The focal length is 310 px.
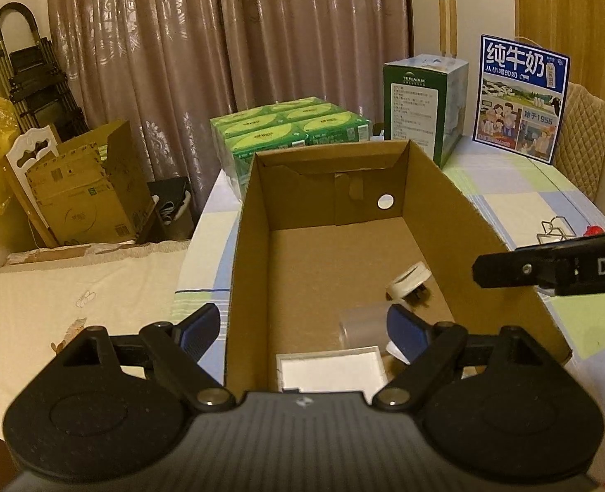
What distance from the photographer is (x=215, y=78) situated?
1.319 metres

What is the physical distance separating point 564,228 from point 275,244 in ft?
1.666

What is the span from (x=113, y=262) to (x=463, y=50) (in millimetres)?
1380

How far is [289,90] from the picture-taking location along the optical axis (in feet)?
4.607

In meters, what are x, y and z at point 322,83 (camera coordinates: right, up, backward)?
(0.095, 0.786, -1.355)

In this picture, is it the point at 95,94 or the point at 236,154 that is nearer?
the point at 236,154

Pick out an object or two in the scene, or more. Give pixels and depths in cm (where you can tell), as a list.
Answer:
- white plug (410, 284): 31.5 cm
- clear plastic cup (362, 326)
- white square lid (331, 369): 25.6 cm
- open cardboard box (255, 226)

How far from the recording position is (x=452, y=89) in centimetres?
49.0

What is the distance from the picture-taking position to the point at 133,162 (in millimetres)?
1040

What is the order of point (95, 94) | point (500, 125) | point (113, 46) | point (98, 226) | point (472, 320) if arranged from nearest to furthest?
point (472, 320), point (500, 125), point (98, 226), point (113, 46), point (95, 94)

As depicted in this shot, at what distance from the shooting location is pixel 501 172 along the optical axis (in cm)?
55.5

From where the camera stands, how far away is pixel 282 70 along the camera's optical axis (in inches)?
51.95

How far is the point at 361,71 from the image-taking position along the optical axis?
4.264ft

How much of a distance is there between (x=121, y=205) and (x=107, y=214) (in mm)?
71

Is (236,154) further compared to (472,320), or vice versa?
(236,154)

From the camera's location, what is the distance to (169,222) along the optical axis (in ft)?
4.560

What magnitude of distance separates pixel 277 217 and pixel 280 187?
0.051 m

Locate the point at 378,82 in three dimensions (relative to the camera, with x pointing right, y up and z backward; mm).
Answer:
(379, 804, -1347)
